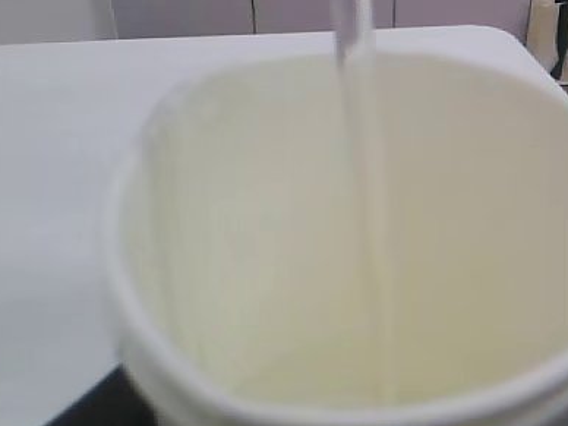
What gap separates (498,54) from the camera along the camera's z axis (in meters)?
0.443

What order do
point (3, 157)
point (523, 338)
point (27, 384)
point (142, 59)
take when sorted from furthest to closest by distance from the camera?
point (142, 59), point (3, 157), point (27, 384), point (523, 338)

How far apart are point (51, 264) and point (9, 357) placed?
0.157 ft

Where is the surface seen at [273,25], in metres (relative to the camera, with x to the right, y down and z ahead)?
(-0.031, -0.538, 2.061)

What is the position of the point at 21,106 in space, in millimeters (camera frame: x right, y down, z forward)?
(-139, -57, 400)

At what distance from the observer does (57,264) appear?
0.283 meters

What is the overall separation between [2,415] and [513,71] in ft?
1.091

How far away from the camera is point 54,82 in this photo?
424 millimetres

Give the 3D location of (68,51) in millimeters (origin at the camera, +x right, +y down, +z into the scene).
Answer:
(-134, -101, 463)

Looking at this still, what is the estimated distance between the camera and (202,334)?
123mm

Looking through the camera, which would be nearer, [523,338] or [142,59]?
[523,338]

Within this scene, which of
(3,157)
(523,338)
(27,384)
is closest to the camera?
(523,338)

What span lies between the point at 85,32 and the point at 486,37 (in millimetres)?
1481

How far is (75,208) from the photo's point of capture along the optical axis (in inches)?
12.40

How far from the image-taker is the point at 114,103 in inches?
15.74

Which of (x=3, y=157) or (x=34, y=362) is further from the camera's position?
(x=3, y=157)

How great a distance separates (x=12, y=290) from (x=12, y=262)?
0.66 inches

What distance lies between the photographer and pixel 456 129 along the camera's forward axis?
0.116 metres

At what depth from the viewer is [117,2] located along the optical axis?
2.005 meters

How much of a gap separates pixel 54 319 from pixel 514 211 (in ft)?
0.617

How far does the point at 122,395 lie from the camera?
9.6 centimetres

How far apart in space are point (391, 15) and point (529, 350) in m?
2.064
